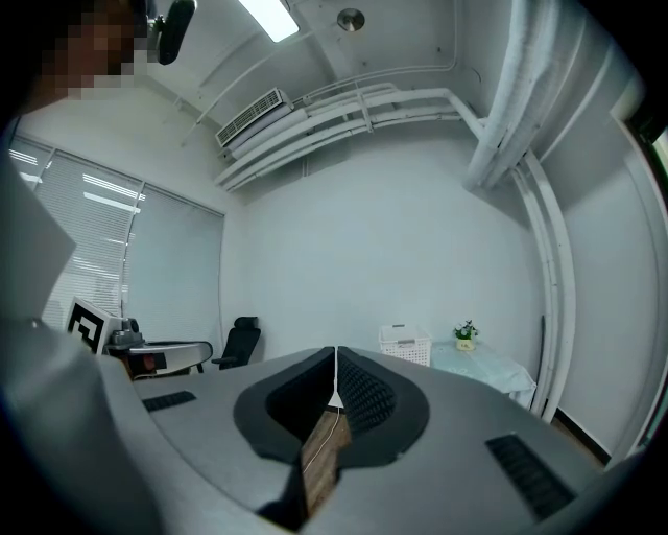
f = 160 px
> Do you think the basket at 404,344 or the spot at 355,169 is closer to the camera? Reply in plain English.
Of the basket at 404,344 and the spot at 355,169, the lower depth value goes to the basket at 404,344.
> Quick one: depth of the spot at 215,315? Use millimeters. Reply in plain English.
The spot at 215,315 is at a depth of 1579 mm.
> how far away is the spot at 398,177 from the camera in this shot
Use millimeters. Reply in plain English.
From the lens, the spot at 398,177 is about 1345 mm away.
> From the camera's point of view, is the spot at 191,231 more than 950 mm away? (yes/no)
yes
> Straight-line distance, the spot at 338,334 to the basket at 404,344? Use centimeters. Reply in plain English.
The basket at 404,344 lies at a distance from the spot at 338,334 of about 76.8 cm.
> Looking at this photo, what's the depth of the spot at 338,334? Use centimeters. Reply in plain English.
The spot at 338,334 appears at a camera distance of 136.5 cm.
